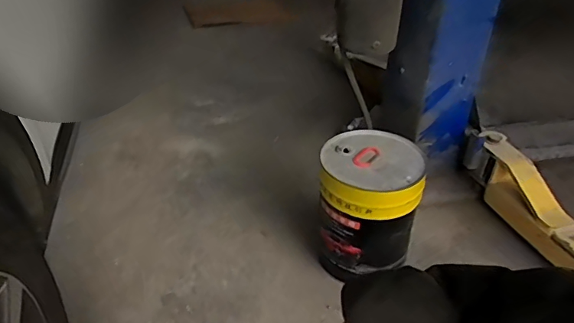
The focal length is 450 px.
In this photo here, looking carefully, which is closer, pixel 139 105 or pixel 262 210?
pixel 262 210

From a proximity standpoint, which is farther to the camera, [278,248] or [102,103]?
[102,103]

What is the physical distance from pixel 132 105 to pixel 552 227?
1.585m

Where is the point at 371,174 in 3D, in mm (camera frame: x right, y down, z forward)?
(202, 32, 1078)

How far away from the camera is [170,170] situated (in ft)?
5.277

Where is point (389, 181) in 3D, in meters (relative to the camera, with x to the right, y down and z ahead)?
(0.244, 0.046, 1.070)

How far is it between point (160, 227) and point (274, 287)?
1.276ft

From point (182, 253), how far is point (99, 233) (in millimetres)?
244

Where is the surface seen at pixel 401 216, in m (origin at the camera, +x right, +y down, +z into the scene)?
(0.271, 0.129, 1.070)

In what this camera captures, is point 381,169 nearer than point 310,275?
Yes

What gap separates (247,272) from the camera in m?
1.249

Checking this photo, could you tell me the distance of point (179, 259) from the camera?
4.193ft

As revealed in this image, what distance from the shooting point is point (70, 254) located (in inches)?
51.29

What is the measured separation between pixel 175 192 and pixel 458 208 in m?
0.925

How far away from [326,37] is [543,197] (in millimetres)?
1268

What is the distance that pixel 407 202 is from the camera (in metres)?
1.052

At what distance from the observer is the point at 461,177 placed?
4.825 feet

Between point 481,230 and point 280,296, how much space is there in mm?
646

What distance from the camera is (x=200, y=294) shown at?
1.193 meters

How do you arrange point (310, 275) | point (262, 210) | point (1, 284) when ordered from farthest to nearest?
point (262, 210) > point (310, 275) > point (1, 284)

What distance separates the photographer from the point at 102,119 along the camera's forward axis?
6.091 feet

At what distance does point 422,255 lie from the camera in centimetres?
133.9

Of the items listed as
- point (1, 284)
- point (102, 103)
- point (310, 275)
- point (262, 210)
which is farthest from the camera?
point (102, 103)
